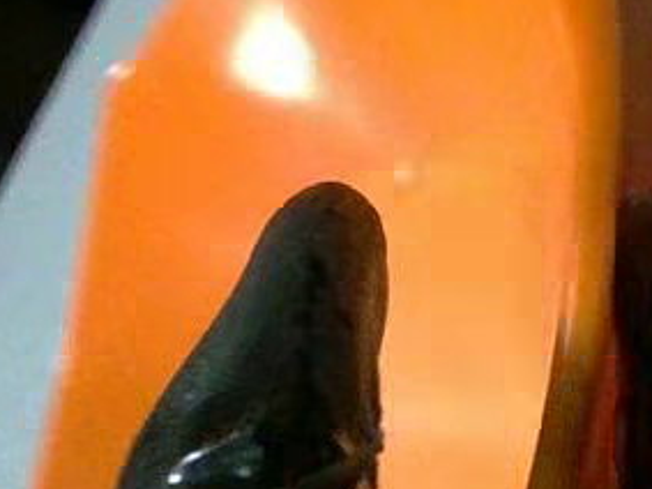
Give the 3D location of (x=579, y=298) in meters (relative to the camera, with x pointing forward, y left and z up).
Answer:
(0.078, -0.021, -0.005)

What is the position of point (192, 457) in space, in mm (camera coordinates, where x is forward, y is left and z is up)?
(65, 9, -14)

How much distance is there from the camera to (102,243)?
0.243 metres

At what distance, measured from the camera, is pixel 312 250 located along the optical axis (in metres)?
0.082

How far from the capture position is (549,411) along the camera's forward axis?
77 millimetres

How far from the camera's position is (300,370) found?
0.071 m

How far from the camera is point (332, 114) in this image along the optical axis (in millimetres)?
218

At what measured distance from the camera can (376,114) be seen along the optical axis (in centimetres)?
20.4

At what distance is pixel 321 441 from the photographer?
68 millimetres

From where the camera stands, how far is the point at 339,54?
21.1 centimetres

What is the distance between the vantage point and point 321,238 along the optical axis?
0.275 ft

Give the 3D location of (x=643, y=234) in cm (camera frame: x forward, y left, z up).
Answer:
(7.8, -2.7, 0.1)
